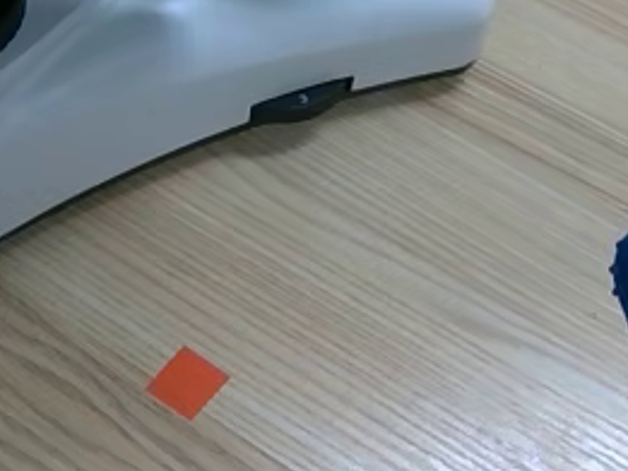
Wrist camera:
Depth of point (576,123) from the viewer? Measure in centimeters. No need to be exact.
Somewhere near 40 centimeters.
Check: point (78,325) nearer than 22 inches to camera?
yes
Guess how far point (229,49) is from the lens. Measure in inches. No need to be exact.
About 13 inches.
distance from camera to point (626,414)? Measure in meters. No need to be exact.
0.33 meters or so.
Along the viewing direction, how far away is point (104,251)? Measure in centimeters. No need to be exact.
Approximately 34 centimeters.
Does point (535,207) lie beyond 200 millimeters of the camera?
yes
